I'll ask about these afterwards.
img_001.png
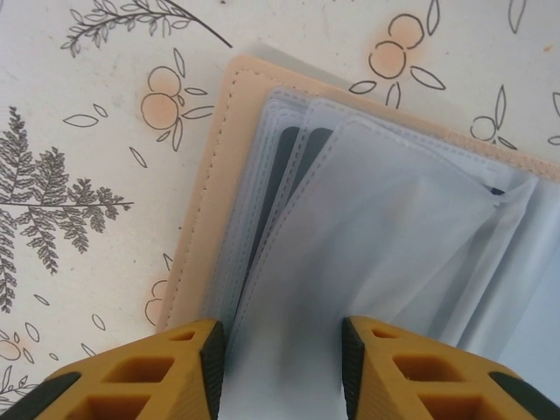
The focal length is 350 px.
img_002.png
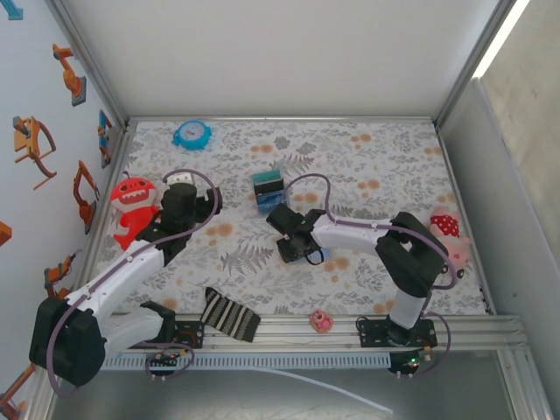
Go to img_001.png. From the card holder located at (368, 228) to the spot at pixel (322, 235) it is 12mm.
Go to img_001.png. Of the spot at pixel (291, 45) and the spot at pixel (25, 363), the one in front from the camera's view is the spot at pixel (291, 45).
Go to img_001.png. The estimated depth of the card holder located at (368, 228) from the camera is 92mm.
